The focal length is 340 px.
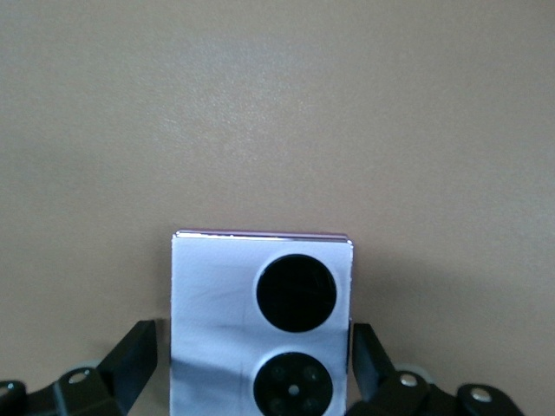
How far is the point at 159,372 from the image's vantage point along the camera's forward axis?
155 millimetres

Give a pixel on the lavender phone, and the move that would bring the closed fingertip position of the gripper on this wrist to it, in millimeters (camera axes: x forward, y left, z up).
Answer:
(261, 320), offset (-27, -3, 15)

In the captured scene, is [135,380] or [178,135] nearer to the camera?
[135,380]

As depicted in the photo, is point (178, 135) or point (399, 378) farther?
point (178, 135)

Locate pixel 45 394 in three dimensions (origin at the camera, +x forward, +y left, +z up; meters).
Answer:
(0.104, 0.073, -0.058)

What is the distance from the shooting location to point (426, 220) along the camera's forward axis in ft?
0.497

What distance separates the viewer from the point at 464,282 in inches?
5.97

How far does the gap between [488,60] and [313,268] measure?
122mm

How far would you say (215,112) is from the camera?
0.500ft

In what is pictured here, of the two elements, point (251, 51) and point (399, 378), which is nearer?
point (399, 378)

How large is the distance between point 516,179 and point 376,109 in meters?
0.071

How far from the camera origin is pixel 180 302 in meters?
0.137

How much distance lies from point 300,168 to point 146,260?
0.271ft

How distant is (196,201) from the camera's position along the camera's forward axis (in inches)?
6.03

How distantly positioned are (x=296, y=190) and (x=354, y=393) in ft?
0.319

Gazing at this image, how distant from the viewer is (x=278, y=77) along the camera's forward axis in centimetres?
15.2

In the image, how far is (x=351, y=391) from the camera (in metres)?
0.153

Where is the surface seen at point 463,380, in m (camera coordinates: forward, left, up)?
(0.153, -0.084, -0.079)
